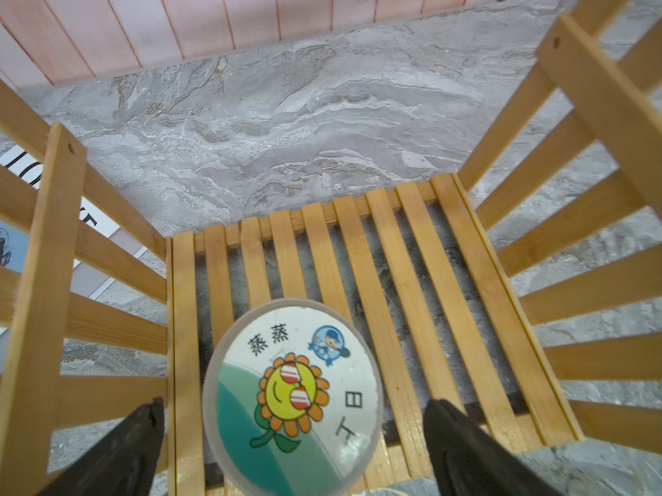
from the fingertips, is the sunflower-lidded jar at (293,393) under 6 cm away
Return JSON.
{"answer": true}
